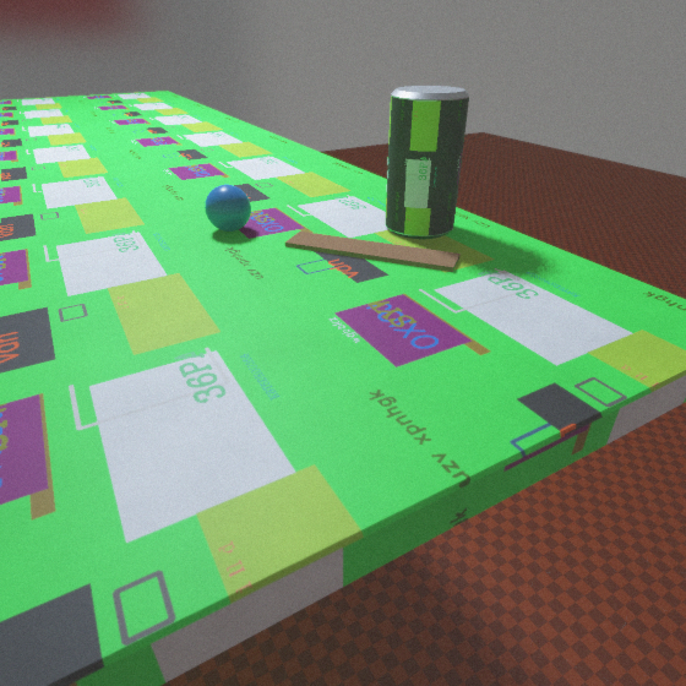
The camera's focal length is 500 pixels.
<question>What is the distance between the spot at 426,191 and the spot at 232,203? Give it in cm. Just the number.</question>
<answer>17.5</answer>
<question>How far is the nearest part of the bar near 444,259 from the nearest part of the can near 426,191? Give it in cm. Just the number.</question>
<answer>2.7</answer>
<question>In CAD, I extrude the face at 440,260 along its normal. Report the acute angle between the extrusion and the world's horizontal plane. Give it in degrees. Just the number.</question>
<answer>88</answer>
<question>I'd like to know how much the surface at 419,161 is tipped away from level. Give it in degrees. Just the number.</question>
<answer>90</answer>
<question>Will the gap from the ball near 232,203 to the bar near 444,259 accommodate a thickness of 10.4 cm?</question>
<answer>no</answer>
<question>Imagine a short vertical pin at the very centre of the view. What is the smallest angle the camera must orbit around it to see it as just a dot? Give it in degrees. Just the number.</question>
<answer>58</answer>
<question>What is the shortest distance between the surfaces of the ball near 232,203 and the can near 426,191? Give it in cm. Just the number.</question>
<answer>12.8</answer>
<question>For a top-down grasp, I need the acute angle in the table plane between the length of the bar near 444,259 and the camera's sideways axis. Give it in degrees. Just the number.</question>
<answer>22</answer>
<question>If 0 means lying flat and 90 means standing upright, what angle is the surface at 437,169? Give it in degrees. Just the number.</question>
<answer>90</answer>
